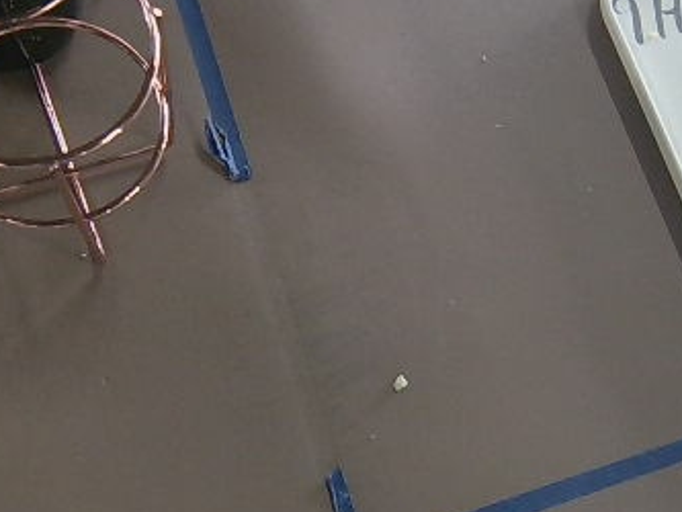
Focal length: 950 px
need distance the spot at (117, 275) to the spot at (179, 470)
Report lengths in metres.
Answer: About 0.088 metres.
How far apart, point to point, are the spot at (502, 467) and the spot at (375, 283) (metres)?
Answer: About 0.100 metres.
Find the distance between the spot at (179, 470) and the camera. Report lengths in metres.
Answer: About 0.397 metres.
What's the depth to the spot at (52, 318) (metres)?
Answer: About 0.409 metres.
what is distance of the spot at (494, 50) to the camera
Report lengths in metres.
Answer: About 0.479 metres.
